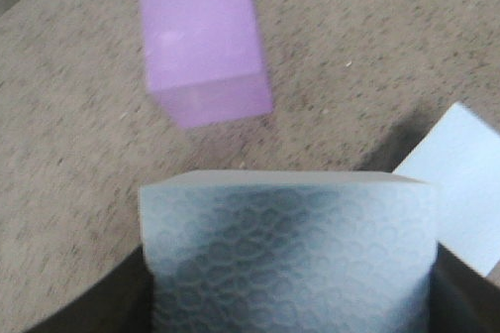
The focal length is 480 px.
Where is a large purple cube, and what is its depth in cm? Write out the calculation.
Pixel: (205, 64)
Edges: (145, 61), (261, 40)
Size in pixels = sqrt((261 - 145)^2 + (61 - 40)^2) = 118 px
True size ≈ 6.0 cm
Depth = focal length * true size / size in pixels = 480 * 6.0 / 118 = 24.4 cm
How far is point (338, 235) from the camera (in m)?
0.094
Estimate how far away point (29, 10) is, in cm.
33.4
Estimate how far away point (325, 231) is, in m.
0.094
